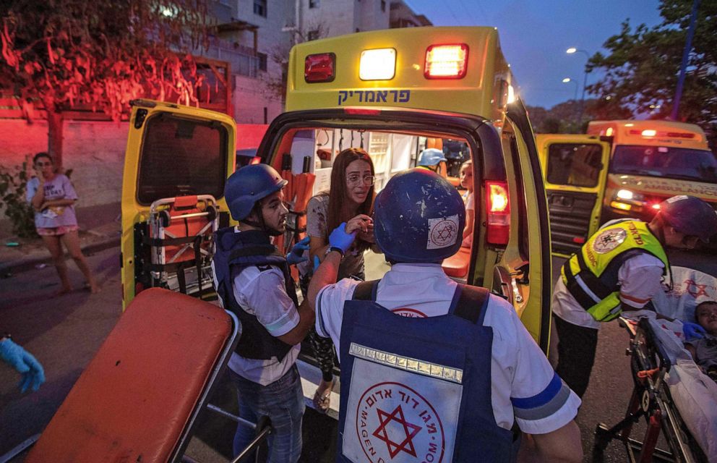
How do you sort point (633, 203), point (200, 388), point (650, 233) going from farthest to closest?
point (633, 203) > point (650, 233) > point (200, 388)

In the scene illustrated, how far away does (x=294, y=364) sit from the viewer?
207cm

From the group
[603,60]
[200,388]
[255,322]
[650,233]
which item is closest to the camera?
[200,388]

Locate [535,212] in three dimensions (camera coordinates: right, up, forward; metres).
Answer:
(1.13, 0.12, 2.38)

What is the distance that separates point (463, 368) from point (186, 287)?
2.77 metres

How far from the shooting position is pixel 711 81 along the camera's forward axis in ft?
45.1

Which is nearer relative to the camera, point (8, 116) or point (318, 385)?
point (318, 385)

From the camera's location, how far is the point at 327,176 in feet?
18.0

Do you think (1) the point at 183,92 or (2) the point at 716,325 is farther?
(1) the point at 183,92

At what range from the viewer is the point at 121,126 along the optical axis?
10.0 metres

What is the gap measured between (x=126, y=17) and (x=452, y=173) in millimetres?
7064

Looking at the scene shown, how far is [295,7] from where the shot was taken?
89.3ft

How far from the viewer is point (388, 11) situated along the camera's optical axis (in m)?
32.1

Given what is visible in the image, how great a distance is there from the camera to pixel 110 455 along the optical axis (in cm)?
134

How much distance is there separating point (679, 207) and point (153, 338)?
2992 mm

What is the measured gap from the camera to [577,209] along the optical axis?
6859 mm

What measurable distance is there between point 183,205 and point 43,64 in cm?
521

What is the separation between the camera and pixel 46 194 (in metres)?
4.64

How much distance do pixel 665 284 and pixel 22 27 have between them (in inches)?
324

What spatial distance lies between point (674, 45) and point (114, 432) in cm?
2003

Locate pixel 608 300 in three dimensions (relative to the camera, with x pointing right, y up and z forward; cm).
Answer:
(176, -49, 261)

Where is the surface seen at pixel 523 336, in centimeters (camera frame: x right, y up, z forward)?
(49, -31, 110)

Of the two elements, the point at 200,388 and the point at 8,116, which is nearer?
the point at 200,388
